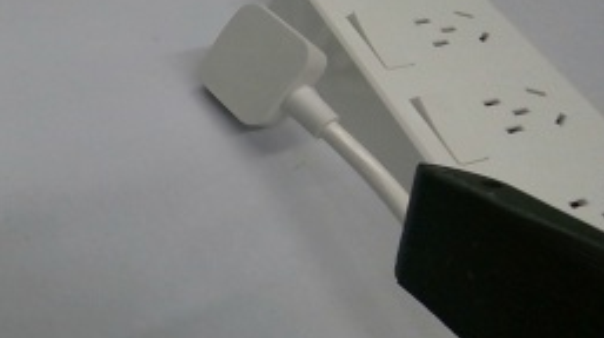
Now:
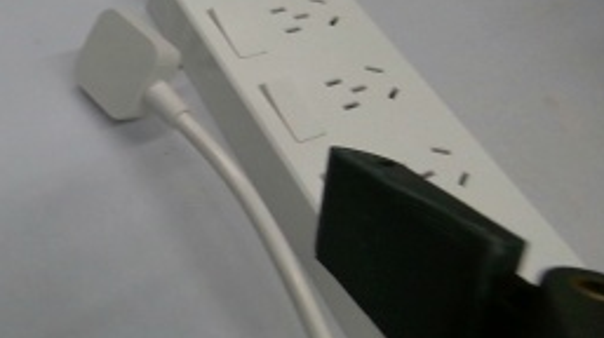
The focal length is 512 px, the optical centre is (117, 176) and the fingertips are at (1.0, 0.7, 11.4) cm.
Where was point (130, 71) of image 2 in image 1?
[270, 74]
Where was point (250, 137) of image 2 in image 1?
[397, 155]
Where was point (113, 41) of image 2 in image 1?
[252, 40]
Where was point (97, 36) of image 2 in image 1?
[232, 34]
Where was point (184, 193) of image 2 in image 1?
[321, 212]
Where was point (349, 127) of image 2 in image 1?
[514, 153]
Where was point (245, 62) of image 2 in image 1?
[393, 73]
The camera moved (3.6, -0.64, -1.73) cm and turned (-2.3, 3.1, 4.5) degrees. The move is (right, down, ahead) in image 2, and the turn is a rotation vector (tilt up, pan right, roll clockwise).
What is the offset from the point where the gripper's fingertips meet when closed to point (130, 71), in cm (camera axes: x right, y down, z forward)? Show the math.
Match in image 1: (270, 74)
Lens distortion: small
Corrected for the turn = (270, 74) rotated by (2.3, -3.1, -4.5) degrees = (232, 43)
Disparity in x = 232 - 130 = 102 px
Pixels from centre = 232 - 117 = 115 px
Depth = (focal length * move right - pixels from centre * move ahead) / disparity = (512 * 3.6 - 115 * (-1.73)) / 102 = (1843.2 - (-198.95)) / 102 = 2042.15 / 102 = 20.0 cm
Right of the camera = (x - centre x) * depth / focal length = (130 - 117) * 20.0 / 512 = 0.5 cm
Down from the camera = (y - centre y) * depth / focal length = (71 - 176) * 20.0 / 512 = -4.1 cm
From the fingertips = (right, down, depth) - fingertips = (0.5, -4.1, 20.0) - (1.0, 0.7, 11.4) = (-0.5, -4.8, 8.6) cm
Would the fingertips close on that exact spot? no
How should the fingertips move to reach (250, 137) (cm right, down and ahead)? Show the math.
Match in image 1: (397, 155)
Lens distortion: small
Corrected for the turn = (397, 155) rotated by (2.3, -3.1, -4.5) degrees = (360, 115)
Disparity in x = 360 - 250 = 110 px
Pixels from centre = 360 - 117 = 243 px
Depth = (focal length * move right - pixels from centre * move ahead) / disparity = (512 * 3.6 - 243 * (-1.73)) / 110 = (1843.2 - (-420.39)) / 110 = 2263.59 / 110 = 20.6 cm
Right of the camera = (x - centre x) * depth / focal length = (250 - 117) * 20.6 / 512 = 5.4 cm
Down from the camera = (y - centre y) * depth / focal length = (137 - 176) * 20.6 / 512 = -1.6 cm
From the fingertips = (right, down, depth) - fingertips = (5.4, -1.6, 20.6) - (1.0, 0.7, 11.4) = (4.4, -2.3, 9.2) cm
Would the fingertips close on that exact spot? no
